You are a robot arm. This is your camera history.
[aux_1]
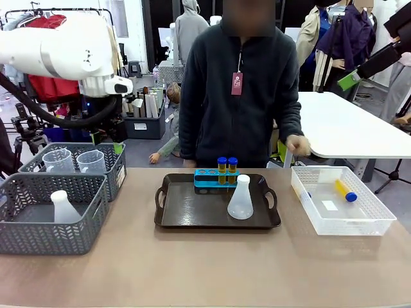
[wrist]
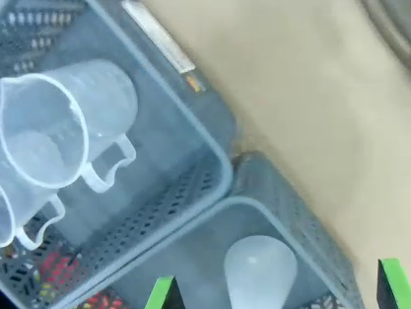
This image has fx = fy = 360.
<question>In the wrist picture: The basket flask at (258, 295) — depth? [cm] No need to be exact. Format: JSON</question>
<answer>{"result_cm": 32}</answer>
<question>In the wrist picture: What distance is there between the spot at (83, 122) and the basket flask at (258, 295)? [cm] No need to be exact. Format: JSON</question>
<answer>{"result_cm": 22}</answer>
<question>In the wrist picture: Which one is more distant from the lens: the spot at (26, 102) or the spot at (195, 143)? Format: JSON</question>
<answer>{"result": "spot at (195, 143)"}</answer>
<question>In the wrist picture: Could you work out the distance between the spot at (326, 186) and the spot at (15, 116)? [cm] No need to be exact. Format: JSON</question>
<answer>{"result_cm": 31}</answer>
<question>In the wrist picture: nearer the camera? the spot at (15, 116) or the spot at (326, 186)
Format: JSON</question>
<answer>{"result": "spot at (15, 116)"}</answer>
